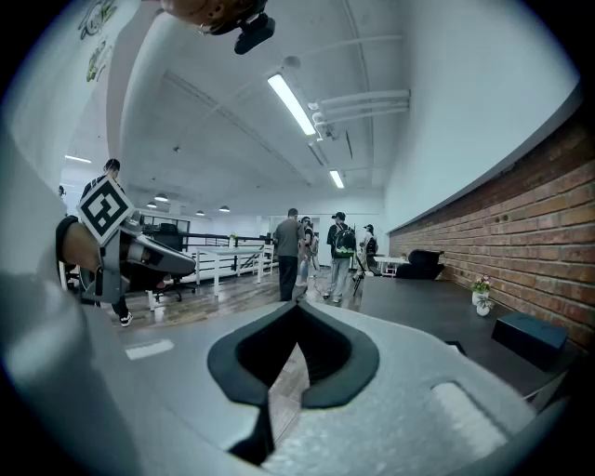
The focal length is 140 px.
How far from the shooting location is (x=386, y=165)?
3.06 m

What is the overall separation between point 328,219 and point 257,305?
3806 millimetres

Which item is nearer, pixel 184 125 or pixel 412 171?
pixel 412 171

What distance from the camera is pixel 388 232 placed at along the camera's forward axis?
3730 mm

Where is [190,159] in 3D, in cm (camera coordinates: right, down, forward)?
(-302.8, -206.6, 313.4)

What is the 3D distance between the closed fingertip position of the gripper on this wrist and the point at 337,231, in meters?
2.18

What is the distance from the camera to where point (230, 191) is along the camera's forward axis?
4993 millimetres

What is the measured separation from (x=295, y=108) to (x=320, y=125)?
44.6 cm

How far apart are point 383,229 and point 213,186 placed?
621.5 cm

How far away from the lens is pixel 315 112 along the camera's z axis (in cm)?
157.2

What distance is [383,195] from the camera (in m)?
4.20

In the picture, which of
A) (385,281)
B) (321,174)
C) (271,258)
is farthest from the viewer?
(321,174)

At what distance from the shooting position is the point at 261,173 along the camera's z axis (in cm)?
426.5

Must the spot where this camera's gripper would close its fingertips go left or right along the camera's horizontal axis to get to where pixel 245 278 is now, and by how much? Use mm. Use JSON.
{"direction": "left", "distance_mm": 1214}

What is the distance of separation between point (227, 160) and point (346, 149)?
123.48 inches

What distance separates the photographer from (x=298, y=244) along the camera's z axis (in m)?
2.04

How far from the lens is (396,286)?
82.4 cm

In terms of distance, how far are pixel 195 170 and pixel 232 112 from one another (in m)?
2.73

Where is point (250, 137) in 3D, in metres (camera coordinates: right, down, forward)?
(-0.998, -2.034, 2.578)

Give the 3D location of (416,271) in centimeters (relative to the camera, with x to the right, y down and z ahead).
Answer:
(100.4, 32.6, 96.2)

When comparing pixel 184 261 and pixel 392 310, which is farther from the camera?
pixel 392 310

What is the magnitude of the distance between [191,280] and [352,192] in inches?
206.07

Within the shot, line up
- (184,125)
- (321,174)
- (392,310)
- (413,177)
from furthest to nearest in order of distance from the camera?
(321,174) > (184,125) > (413,177) > (392,310)

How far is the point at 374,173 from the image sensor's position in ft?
11.72

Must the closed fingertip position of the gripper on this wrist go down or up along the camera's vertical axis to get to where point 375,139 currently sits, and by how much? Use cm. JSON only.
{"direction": "up", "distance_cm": 189.2}

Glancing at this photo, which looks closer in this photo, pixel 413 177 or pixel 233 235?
pixel 413 177

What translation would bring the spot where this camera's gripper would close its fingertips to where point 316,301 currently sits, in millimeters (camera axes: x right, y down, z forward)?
(326, 1105, 2094)
